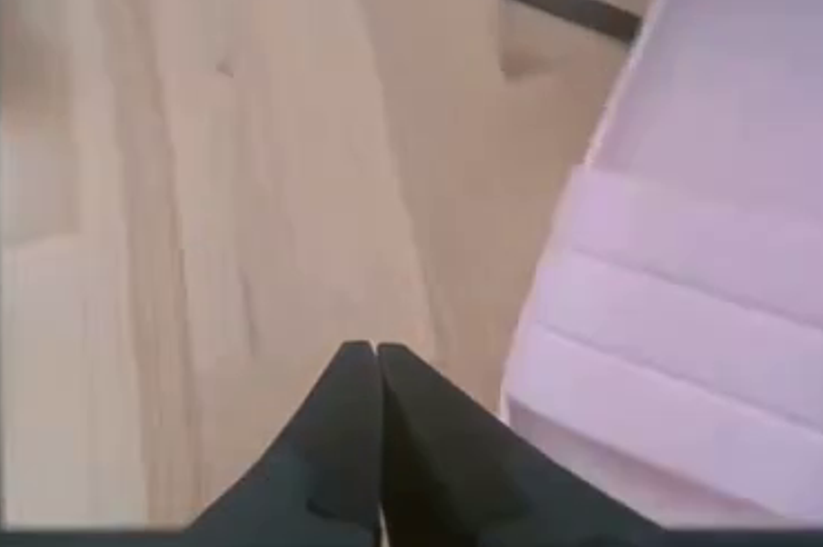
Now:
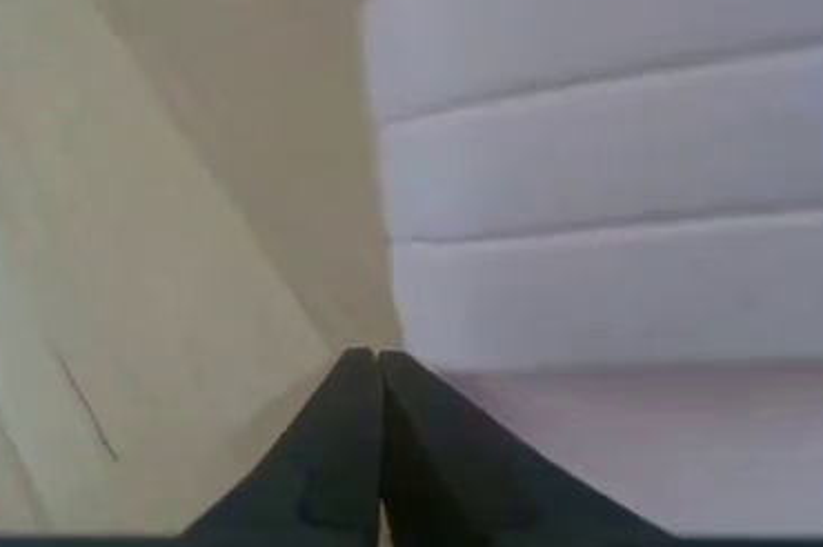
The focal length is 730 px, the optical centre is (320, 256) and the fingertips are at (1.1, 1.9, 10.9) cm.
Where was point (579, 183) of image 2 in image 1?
[666, 341]
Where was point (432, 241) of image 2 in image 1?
[560, 333]
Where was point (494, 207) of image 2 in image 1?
[604, 328]
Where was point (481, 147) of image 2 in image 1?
[611, 290]
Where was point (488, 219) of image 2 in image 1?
[597, 333]
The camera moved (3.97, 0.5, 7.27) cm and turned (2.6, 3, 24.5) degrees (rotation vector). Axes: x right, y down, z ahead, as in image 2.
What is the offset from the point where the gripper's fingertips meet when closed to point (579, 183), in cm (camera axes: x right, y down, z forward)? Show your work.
Match in image 1: (666, 341)
Lens distortion: small
With the camera's turn undone = (666, 341) rotated by (-2.6, -3, -24.5) degrees = (633, 231)
Parallax in x = 633 - 579 = 54 px
Pixels from centre = 633 - 320 = 313 px
Depth = (focal length × move right - pixels from centre × move ahead) / parallax = (730 × 3.97 - 313 × 7.27) / 54 = (2898.1 - 2275.51) / 54 = 622.59 / 54 = 11.5 cm
Right of the camera = (x - centre x) × depth / focal length = (579 - 320) × 11.5 / 730 = 4.1 cm
Down from the camera = (y - centre y) × depth / focal length = (183 - 256) × 11.5 / 730 = -1.1 cm
From the fingertips = (right, down, depth) - fingertips = (4.1, -1.1, 11.5) - (1.1, 1.9, 10.9) = (3.0, -3.0, 0.6) cm
Between the fingers? no
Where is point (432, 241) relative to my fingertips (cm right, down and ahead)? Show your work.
Match in image 1: (560, 333)
Lens distortion: small
With the camera's turn undone = (560, 333) rotated by (-2.6, -3, -24.5) degrees = (537, 267)
Parallax in x = 537 - 432 = 105 px
Pixels from centre = 537 - 320 = 217 px
Depth = (focal length × move right - pixels from centre × move ahead) / parallax = (730 × 3.97 - 217 × 7.27) / 105 = (2898.1 - 1577.59) / 105 = 1320.51 / 105 = 12.6 cm
Right of the camera = (x - centre x) × depth / focal length = (432 - 320) × 12.6 / 730 = 1.9 cm
Down from the camera = (y - centre y) × depth / focal length = (241 - 256) × 12.6 / 730 = -0.3 cm
From the fingertips = (right, down, depth) - fingertips = (1.9, -0.3, 12.6) - (1.1, 1.9, 10.9) = (0.8, -2.2, 1.7) cm
Between the fingers? no
